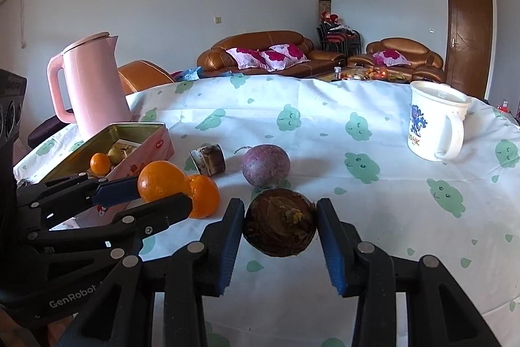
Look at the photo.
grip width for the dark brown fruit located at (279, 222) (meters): 0.037
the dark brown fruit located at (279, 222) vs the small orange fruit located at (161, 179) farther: small orange fruit
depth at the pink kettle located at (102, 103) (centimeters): 35.3
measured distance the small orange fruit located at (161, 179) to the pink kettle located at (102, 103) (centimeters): 37.9
